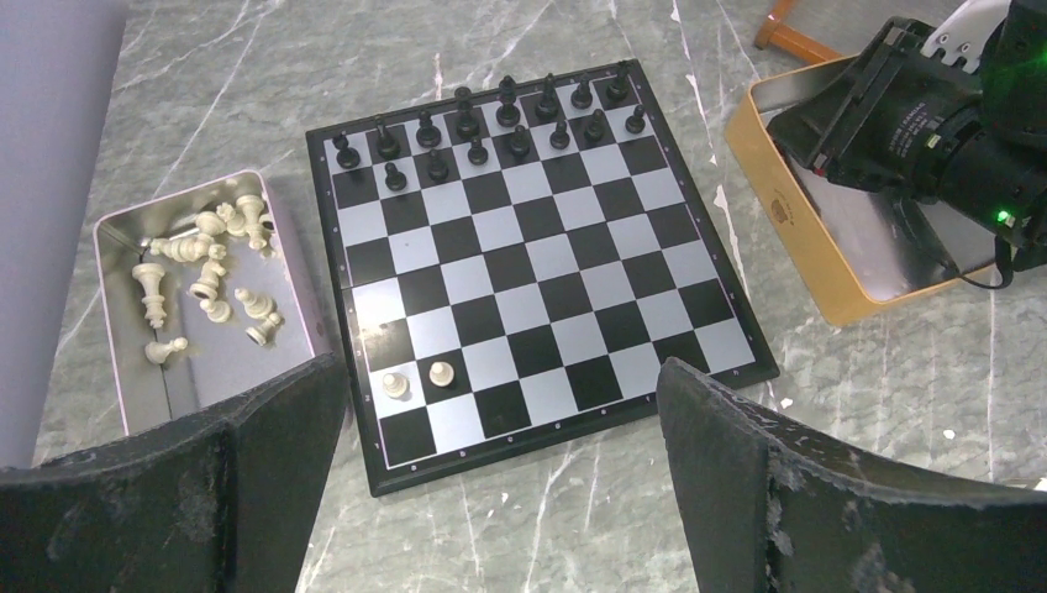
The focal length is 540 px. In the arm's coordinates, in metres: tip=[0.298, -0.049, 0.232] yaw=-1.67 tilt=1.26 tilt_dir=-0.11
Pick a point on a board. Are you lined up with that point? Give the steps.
Board: at (536, 271)
Going straight down, the gripper lands at: (505, 446)
Error right in the picture ≈ 0.020 m
Error up in the picture ≈ 0.123 m
Picture right, in the arm's axes = (cos(yaw), sin(yaw)) = (cos(-1.67), sin(-1.67)) = (-0.099, -0.995)
Picture up, in the arm's axes = (-sin(yaw), cos(yaw)) = (0.995, -0.099)
Move = error right · picture right + error up · picture up = 0.020 · (-0.099, -0.995) + 0.123 · (0.995, -0.099) = (0.120, -0.032) m
New position = tip + move = (0.298, -0.049) + (0.120, -0.032) = (0.418, -0.081) m
Distance to move = √(0.120² + (-0.032)²) = 0.124 m
Lined up (within 0.02 m)? 0.124 ≥ 0.02, so no
